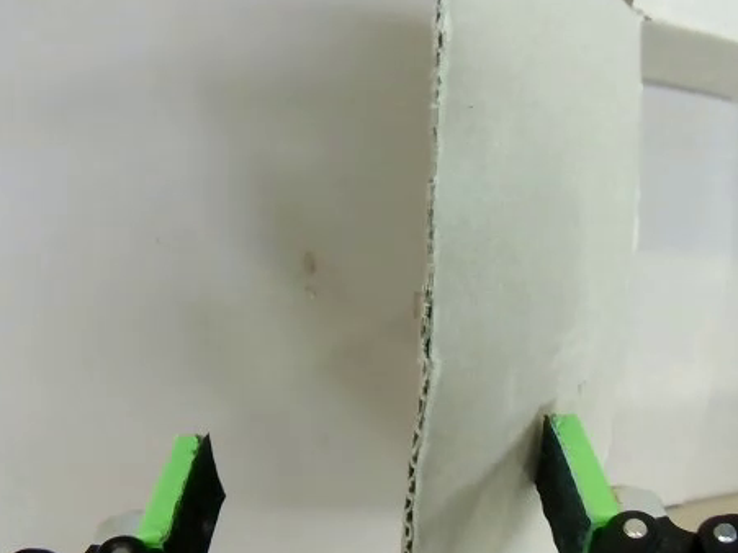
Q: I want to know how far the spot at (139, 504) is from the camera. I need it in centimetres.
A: 29.8
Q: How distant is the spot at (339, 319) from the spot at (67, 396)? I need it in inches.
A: 6.0
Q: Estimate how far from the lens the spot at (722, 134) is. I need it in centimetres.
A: 29.3
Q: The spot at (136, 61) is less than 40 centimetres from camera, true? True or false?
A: True.
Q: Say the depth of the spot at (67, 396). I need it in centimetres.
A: 28.6
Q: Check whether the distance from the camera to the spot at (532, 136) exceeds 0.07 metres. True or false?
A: True.
